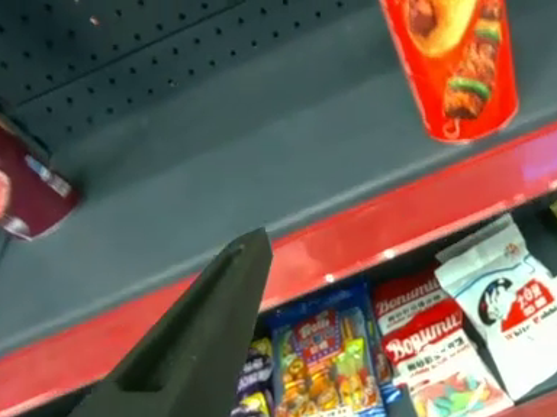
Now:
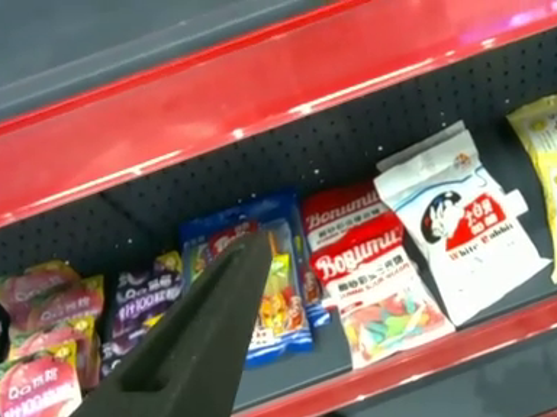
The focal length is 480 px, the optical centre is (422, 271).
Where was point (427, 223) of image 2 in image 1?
[483, 308]
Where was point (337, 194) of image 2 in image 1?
[402, 282]
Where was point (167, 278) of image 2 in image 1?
[259, 361]
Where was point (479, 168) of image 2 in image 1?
[527, 256]
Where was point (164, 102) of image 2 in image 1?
[302, 254]
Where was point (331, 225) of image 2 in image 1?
[398, 310]
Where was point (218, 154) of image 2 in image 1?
hidden
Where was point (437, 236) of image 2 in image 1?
[493, 319]
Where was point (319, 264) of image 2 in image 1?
[390, 346]
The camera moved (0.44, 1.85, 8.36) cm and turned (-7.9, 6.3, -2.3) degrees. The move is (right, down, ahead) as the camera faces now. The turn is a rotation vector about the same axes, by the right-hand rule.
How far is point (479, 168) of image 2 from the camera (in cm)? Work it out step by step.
Match in image 1: (527, 256)
Lens distortion: small
With the camera's turn undone = (527, 256) rotated by (7.9, -6.3, 2.3) degrees = (476, 193)
Parallax in y = 193 − 168 = 25 px
Pixels from centre = 193 − 271 = -78 px
Depth = (focal length × move down − pixels from centre × move ahead) ÷ parallax = (480 × 1.85 − (-78) × 8.36) ÷ 25 = (888 − (-652.08)) ÷ 25 = 1540.08 ÷ 25 = 61.6 cm
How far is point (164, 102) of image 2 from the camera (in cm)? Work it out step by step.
Match in image 1: (302, 254)
Lens distortion: small
With the camera's turn undone = (302, 254) rotated by (7.9, -6.3, 2.3) degrees = (244, 179)
Parallax in x = 244 − 164 = 80 px
Pixels from centre = 244 − 422 = -178 px
Depth = (focal length × move right − pixels from centre × move ahead) ÷ parallax = (480 × 0.44 − (-178) × 8.36) ÷ 80 = (211.2 − (-1488.08)) ÷ 80 = 1699.28 ÷ 80 = 21.2 cm
